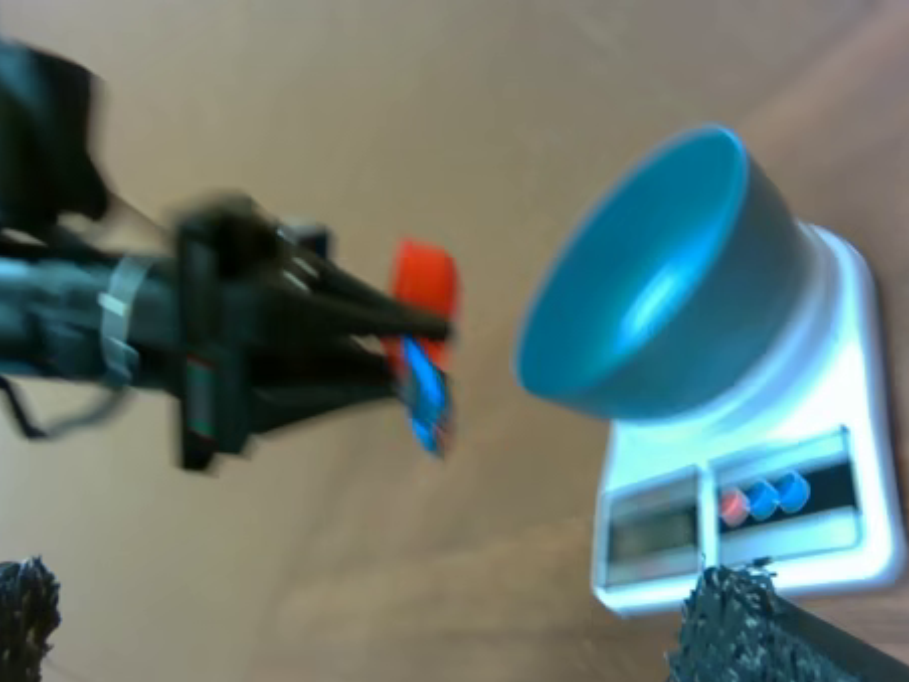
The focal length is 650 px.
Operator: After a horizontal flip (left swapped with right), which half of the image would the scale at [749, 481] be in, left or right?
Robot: left
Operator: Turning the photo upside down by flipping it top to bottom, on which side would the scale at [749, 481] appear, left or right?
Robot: right
